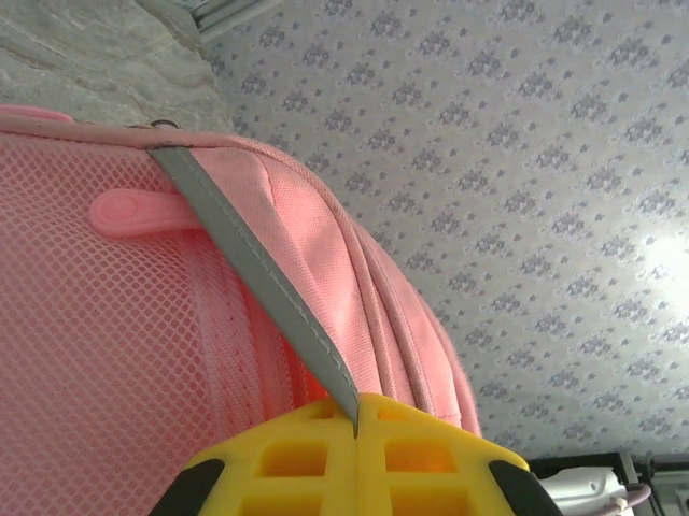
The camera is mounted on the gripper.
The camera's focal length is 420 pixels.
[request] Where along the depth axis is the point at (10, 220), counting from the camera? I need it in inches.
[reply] I'd say 4.2 inches.
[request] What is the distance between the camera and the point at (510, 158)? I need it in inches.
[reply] It's about 27.6 inches away.
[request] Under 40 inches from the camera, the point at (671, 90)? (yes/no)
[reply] Yes.
